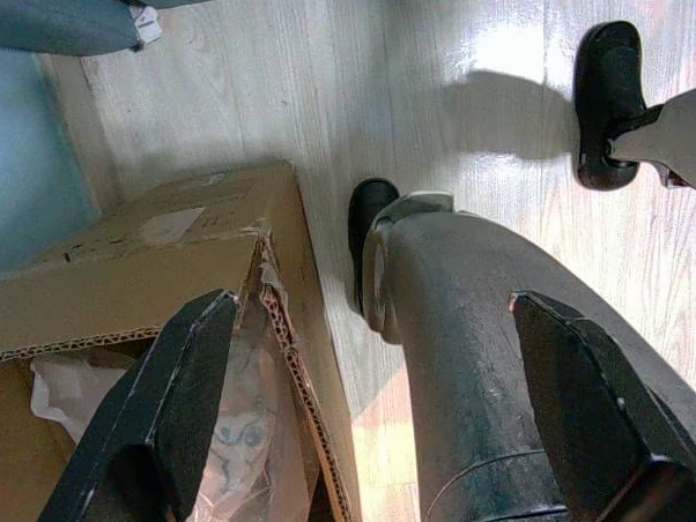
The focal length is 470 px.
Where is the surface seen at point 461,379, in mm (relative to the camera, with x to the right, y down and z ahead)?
(32, 34, 134)

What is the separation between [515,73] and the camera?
575mm

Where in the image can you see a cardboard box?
(143, 284)

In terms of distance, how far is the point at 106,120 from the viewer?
59.4 cm

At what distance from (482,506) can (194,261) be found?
0.697 ft

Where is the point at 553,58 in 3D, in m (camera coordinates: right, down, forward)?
(0.249, -0.246, 0.569)

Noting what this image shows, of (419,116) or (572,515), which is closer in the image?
(572,515)

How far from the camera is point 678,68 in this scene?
575 mm

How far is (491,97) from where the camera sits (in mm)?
584

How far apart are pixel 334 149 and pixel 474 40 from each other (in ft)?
0.70

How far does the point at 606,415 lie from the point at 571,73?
1.998ft

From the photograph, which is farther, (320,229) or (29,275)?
(320,229)

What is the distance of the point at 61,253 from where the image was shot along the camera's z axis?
1.125 ft

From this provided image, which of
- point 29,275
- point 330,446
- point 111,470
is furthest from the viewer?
point 29,275

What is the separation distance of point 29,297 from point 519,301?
10.97 inches

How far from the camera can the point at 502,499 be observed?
0.10m

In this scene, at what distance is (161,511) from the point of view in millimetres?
75

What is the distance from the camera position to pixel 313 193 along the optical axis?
0.62 m
